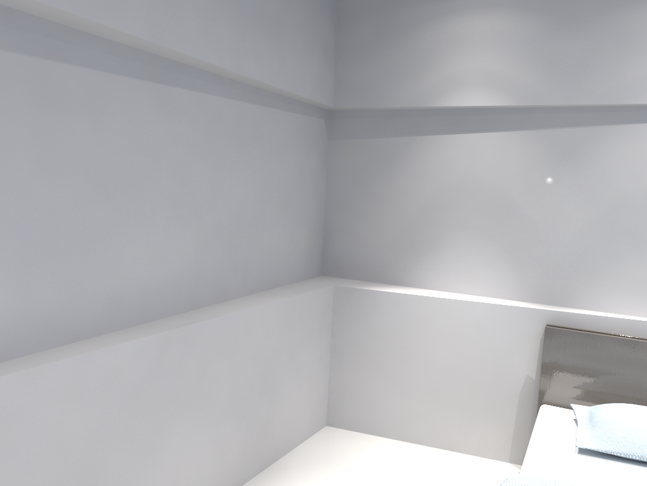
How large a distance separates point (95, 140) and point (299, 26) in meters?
1.48

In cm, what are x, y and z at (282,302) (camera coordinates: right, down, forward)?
(-22, 32, 296)

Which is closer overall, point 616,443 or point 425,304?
point 616,443

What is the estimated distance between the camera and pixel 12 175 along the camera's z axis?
5.77ft

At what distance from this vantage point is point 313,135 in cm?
352

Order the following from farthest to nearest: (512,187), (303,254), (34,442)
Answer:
(303,254)
(512,187)
(34,442)

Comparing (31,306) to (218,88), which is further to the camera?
(218,88)

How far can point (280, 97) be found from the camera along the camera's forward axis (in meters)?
3.13

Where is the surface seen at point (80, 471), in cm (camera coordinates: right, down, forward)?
(-84, 79, 194)

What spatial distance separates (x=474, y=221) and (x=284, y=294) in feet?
3.95

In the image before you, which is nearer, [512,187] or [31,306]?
[31,306]

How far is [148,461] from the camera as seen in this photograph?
222cm

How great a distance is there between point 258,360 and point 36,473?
1192 millimetres

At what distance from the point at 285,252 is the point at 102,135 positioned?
58.3 inches

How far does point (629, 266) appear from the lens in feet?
9.75

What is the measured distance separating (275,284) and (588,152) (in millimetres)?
1872

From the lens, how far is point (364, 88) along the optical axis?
345 cm

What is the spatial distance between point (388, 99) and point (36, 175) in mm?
2153

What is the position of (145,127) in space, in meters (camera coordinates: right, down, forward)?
(-0.71, -0.46, 2.24)

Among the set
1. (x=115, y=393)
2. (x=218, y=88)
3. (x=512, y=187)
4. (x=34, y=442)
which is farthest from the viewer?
(x=512, y=187)

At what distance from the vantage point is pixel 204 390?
2.48m

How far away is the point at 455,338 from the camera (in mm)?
3224

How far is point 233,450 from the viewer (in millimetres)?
2708
